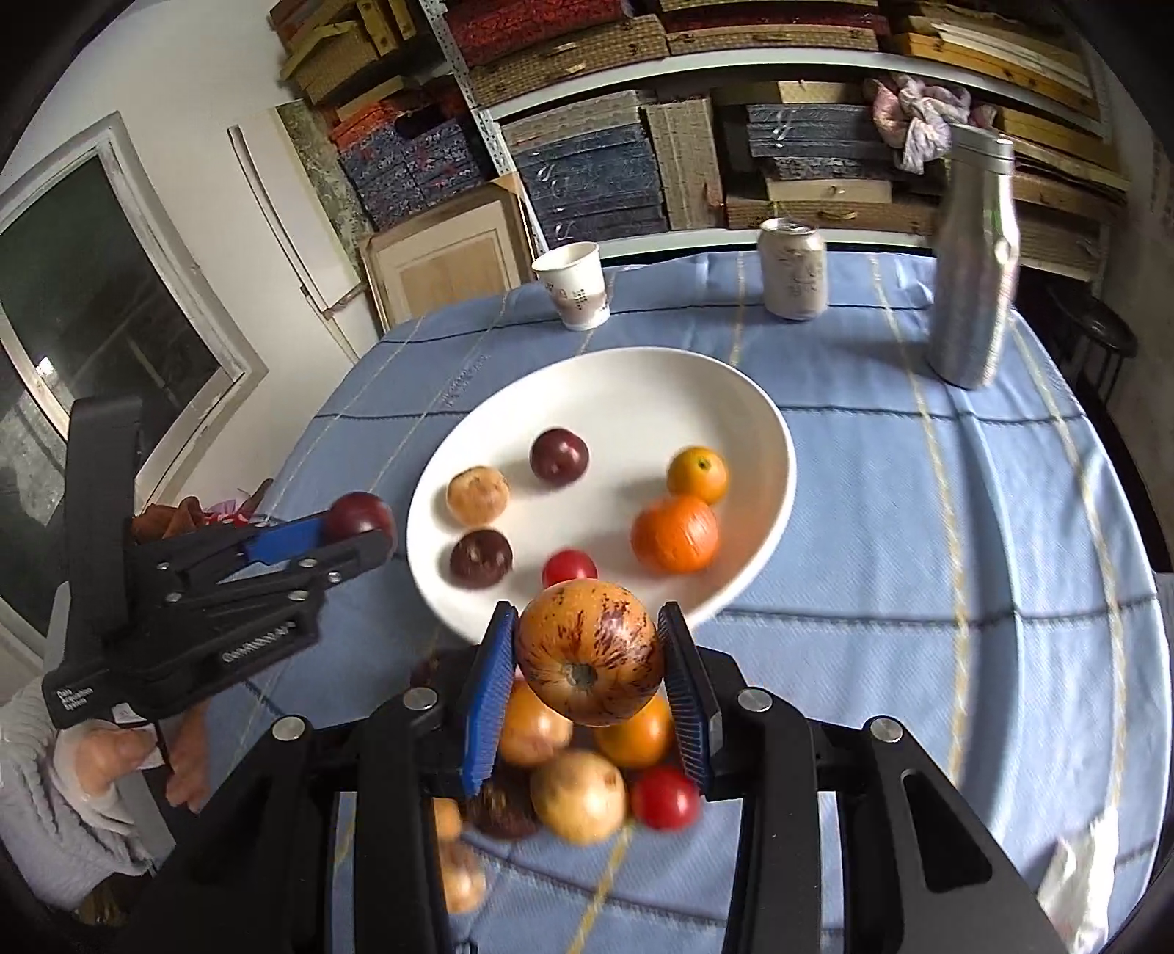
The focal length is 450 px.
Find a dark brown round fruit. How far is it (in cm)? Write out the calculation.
Position in the image: (481, 558)
Edge pixels: (480, 529), (480, 589)
Span in the image = 589 − 529 = 60 px
Physical span ≈ 3.8 cm
Distance from the camera = focal length × physical span / span in the image = 450 × 3.8 / 60 = 28.5 cm
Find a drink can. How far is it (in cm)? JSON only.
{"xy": [793, 268], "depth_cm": 33.4}
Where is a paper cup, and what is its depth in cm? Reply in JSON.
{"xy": [577, 283], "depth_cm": 42.3}
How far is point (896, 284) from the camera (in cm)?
36.8
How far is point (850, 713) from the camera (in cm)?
17.6
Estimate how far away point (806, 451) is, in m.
0.28
